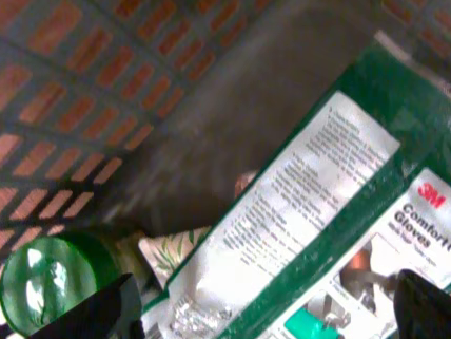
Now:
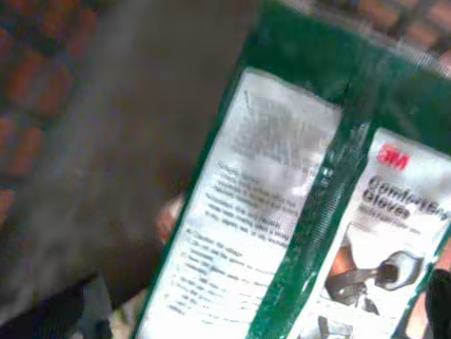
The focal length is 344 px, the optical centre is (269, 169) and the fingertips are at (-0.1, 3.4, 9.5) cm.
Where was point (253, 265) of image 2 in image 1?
[291, 233]
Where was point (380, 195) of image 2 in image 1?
[409, 221]
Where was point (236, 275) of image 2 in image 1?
[277, 236]
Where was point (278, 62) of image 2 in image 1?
[363, 93]
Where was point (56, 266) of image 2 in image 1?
[158, 190]
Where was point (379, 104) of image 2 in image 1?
[435, 149]
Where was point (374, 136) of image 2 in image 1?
[420, 173]
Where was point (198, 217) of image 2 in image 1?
[265, 185]
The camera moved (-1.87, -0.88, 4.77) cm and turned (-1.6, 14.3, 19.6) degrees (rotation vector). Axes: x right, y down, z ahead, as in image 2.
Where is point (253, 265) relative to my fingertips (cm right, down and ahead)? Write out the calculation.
Match in image 1: (291, 233)
Lens distortion: small
Without the rotation = (291, 233) rotated by (1.6, -14.3, -19.6) degrees = (225, 227)
Parallax in y = 227 - 265 = -38 px
Pixels from centre = 227 - 169 = 58 px
Depth = (focal length * move down - pixels from centre * move ahead) / parallax = (344 * (-0.88) - 58 * 4.77) / (-38) = (-302.72 - 276.66) / (-38) = -579.38 / (-38) = 15.2 cm
Right of the camera = (x - centre x) * depth / focal length = (253 - 269) * 15.2 / 344 = -0.7 cm
Down from the camera = (y - centre y) * depth / focal length = (265 - 169) * 15.2 / 344 = 4.2 cm
From the fingertips = (right, down, depth) - fingertips = (-0.7, 4.2, 15.2) - (-0.1, 3.4, 9.5) = (-0.6, 0.8, 5.7) cm
Between the fingers? no
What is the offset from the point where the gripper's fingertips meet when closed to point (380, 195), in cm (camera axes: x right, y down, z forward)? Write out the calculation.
Match in image 1: (409, 221)
Lens distortion: small
Without the rotation = (409, 221) rotated by (1.6, -14.3, -19.6) degrees = (325, 176)
Parallax in x = 325 - 380 = -55 px
Pixels from centre = 325 - 269 = 56 px
Depth = (focal length * move right - pixels from centre * move ahead) / parallax = (344 * (-1.87) - 56 * 4.77) / (-55) = (-643.28 - 267.12) / (-55) = -910.4 / (-55) = 16.6 cm
Right of the camera = (x - centre x) * depth / focal length = (380 - 269) * 16.6 / 344 = 5.4 cm
Down from the camera = (y - centre y) * depth / focal length = (195 - 169) * 16.6 / 344 = 1.3 cm
From the fingertips = (right, down, depth) - fingertips = (5.4, 1.3, 16.6) - (-0.1, 3.4, 9.5) = (5.5, -2.1, 7.1) cm
Between the fingers? no
